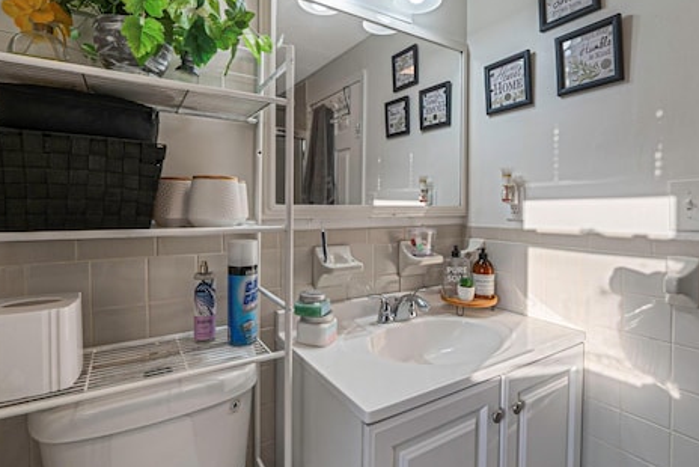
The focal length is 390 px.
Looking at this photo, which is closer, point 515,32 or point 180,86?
point 180,86

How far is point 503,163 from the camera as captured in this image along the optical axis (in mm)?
1383

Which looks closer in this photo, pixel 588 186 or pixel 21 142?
pixel 21 142

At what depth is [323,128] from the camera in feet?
3.97

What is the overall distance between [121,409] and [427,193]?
3.64ft

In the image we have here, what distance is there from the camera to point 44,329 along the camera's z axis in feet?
2.25

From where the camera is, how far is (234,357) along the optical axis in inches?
34.4

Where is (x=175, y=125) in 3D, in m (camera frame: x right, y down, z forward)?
(-0.44, -0.28, 0.99)

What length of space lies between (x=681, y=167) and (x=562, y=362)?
2.01 feet

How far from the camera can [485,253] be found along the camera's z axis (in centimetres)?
144

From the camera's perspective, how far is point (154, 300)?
1000mm

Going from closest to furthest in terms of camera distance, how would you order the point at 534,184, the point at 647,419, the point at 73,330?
1. the point at 73,330
2. the point at 647,419
3. the point at 534,184

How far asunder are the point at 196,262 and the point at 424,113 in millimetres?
958

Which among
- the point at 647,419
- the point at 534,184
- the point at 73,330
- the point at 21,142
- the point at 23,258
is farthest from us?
the point at 534,184

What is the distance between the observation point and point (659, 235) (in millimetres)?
987

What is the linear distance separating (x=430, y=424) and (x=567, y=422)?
1.87 ft

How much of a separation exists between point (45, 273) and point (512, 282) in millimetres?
1350

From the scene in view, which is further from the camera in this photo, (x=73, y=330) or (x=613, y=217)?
(x=613, y=217)

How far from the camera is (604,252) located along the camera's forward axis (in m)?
1.11

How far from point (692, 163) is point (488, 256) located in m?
0.68

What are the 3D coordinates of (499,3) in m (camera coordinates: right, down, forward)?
(0.57, -0.87, 1.36)

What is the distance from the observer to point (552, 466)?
111cm

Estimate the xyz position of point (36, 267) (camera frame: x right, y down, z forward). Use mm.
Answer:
(-680, 69, 884)
